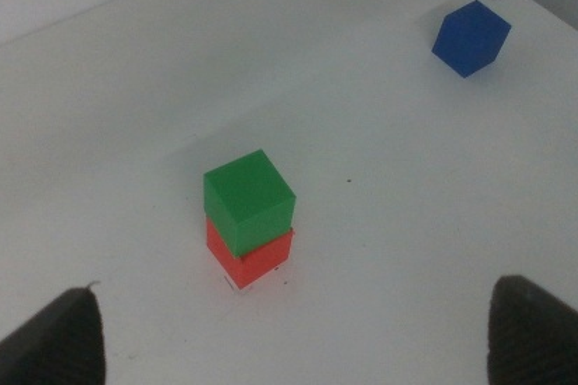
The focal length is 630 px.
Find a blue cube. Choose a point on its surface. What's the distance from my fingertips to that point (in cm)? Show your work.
Where the fingertips would meet: at (295, 332), depth ≈ 11.9 cm
Blue cube: at (470, 37), depth ≈ 65.0 cm
Ahead = object depth - fingertip depth = 65.0 - 11.9 = 53.1 cm
Right of the fingertips ≈ 19.8 cm
Down from the fingertips ≈ -16.4 cm
Total distance = √(ahead² + right² + down²) = √(53.1² + 19.8² + (-16.4)²) = 59.0 cm
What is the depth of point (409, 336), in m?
0.52
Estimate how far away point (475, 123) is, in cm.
65.8
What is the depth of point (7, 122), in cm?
62.4
